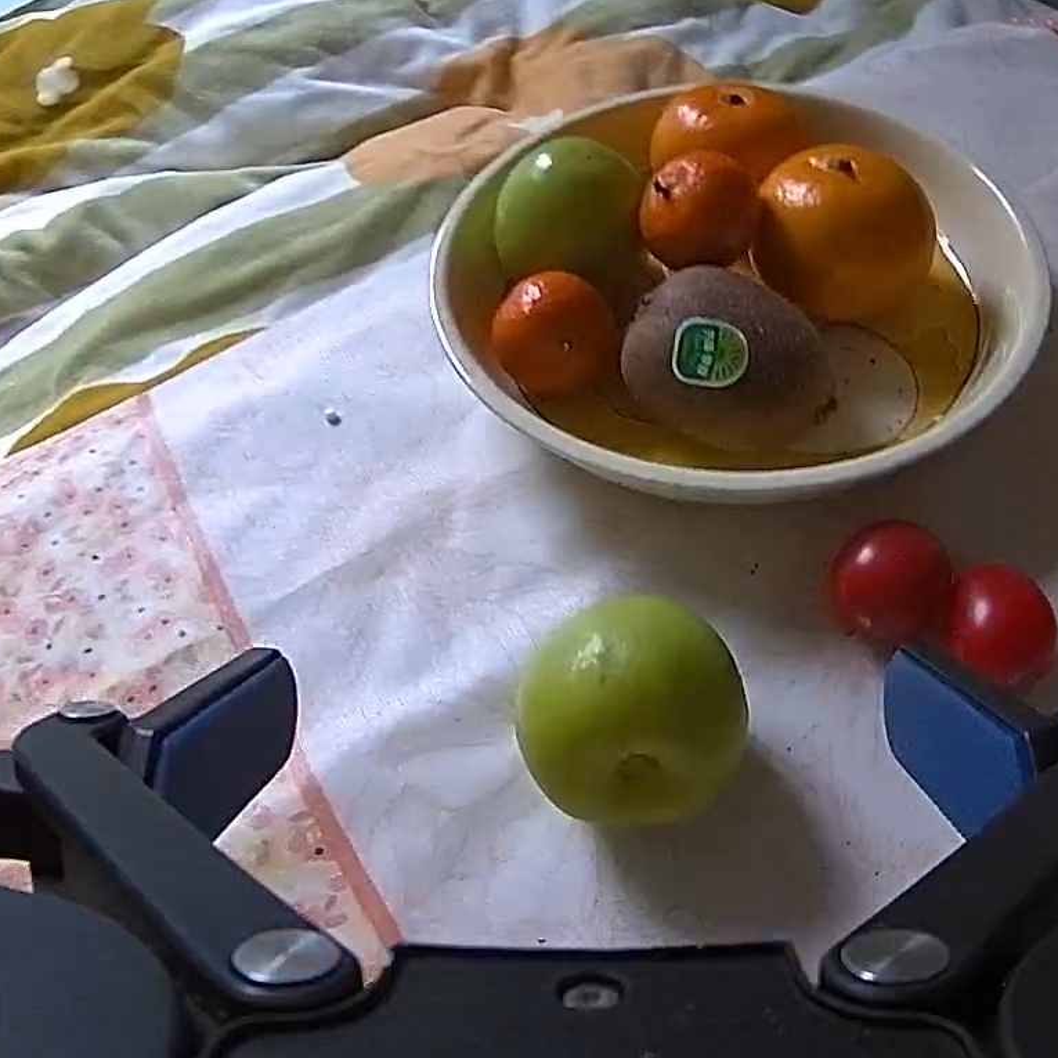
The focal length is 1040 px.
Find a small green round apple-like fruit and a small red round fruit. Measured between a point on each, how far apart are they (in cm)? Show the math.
Small green round apple-like fruit: at (634, 692), depth ≈ 21.6 cm
Small red round fruit: at (887, 574), depth ≈ 25.4 cm
Difference across the image ≈ 6.9 cm
Depth difference = 25.4 - 21.6 = 3.8 cm
Straight-line distance = √(difference across the image² + depth difference²) = √(6.9² + 3.8²) = 7.9 cm
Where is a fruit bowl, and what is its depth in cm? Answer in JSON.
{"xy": [925, 374], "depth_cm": 31.9}
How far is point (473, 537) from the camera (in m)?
0.302
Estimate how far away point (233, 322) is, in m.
0.650
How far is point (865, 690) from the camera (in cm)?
25.8
